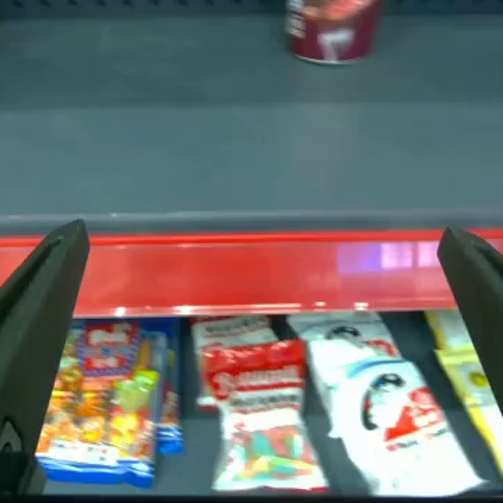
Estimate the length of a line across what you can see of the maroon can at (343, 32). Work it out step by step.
Real span ≈ 6.2 cm
Opposite edges: (285, 32), (375, 32)
Span in pixels = 375 - 285 = 90 px
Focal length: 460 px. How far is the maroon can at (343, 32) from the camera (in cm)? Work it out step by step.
Distance from the camera = focal length × real span / span in pixels = 460 × 6.2 / 90 = 31.7 cm
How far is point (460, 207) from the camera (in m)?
0.211
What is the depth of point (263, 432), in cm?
49.7
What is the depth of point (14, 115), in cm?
27.5
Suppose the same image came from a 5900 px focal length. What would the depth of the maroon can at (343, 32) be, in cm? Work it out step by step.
Distance from the camera = focal length × real span / span in pixels = 5900 × 6.2 / 90 = 406.4 cm
